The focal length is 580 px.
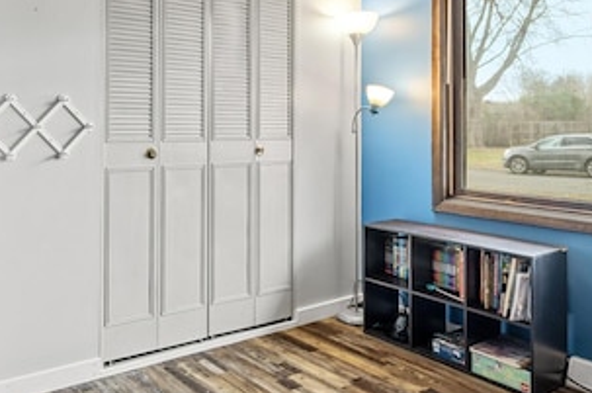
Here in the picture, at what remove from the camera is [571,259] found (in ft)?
10.5

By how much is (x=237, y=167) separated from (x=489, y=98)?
1.50 meters

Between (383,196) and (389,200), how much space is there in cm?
5

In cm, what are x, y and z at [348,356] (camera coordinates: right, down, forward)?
(25, 83, 337)

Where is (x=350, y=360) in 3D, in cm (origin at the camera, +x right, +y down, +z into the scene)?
(26, 84, 332)

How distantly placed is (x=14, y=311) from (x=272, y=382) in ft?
4.18

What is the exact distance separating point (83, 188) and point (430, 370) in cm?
198

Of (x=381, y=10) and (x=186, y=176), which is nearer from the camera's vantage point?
(x=186, y=176)

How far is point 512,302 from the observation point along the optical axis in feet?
10.2

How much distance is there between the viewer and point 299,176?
3.74 metres

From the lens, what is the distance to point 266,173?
3560 mm

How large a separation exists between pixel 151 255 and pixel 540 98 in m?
2.23

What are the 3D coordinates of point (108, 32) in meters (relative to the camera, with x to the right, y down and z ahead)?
(-0.94, -0.82, 2.75)

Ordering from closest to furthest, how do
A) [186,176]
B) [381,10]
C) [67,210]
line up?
[67,210], [186,176], [381,10]

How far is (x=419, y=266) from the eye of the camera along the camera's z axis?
3503 millimetres

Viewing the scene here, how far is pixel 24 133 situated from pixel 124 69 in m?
0.62

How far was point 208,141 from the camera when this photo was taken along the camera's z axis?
325cm

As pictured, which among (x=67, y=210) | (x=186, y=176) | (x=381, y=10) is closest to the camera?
(x=67, y=210)

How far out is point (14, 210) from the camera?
251 centimetres

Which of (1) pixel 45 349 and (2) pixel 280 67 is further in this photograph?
(2) pixel 280 67

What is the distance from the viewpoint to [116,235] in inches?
116

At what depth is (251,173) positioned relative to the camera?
3.48 m

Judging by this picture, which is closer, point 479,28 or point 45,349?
point 45,349
